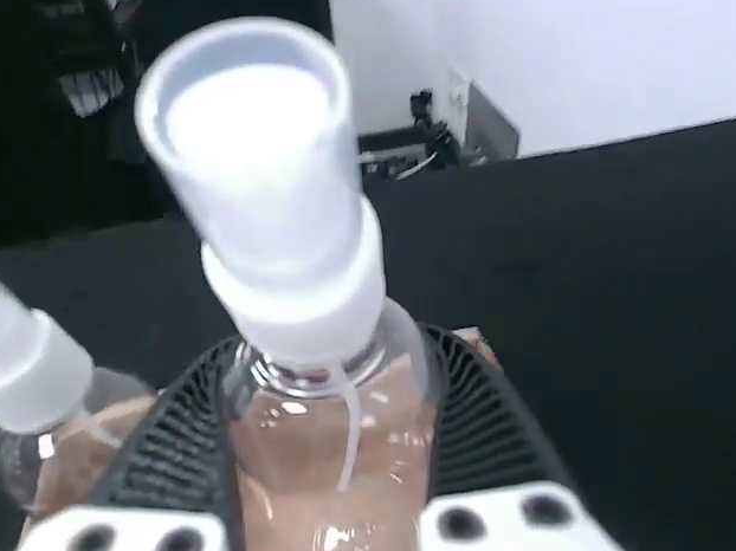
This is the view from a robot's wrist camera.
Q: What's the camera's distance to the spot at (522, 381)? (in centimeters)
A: Roughly 24.1 cm
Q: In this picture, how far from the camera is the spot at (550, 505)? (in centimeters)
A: Roughly 8.0 cm
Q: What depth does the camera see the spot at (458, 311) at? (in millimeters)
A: Roughly 274 mm
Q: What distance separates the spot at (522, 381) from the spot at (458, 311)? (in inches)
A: Roughly 1.9 in
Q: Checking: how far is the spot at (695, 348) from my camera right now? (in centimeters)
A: Roughly 24.6 cm
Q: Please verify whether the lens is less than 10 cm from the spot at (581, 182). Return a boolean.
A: False
